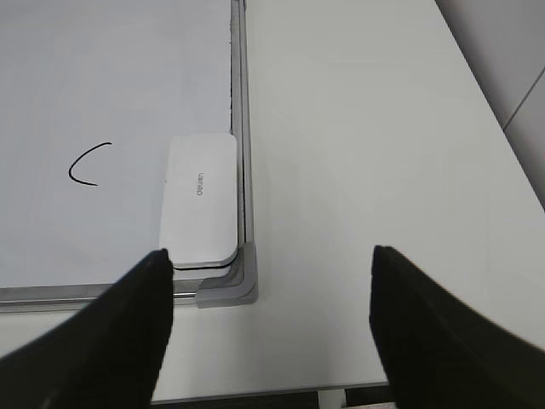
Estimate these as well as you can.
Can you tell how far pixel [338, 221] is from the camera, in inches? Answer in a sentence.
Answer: That's 14.9 inches.
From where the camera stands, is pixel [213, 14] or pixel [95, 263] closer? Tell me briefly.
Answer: Pixel [95, 263], by the look of it.
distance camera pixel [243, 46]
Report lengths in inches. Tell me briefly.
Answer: Maybe 20.1 inches.
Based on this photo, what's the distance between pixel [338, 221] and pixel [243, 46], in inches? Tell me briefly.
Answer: Somewhere around 10.2 inches.
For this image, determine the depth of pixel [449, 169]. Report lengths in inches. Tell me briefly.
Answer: 16.2 inches.
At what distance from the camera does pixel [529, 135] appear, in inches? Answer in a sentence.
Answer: The depth is 16.4 inches.
